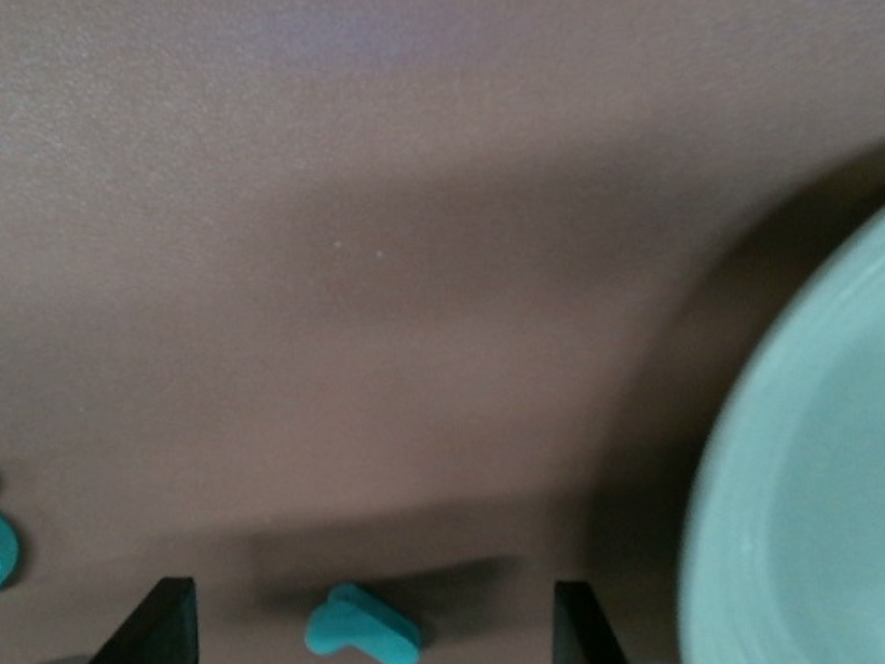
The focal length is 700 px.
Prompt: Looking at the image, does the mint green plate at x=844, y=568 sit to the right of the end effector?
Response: yes

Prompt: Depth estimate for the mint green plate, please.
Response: 6.4 in

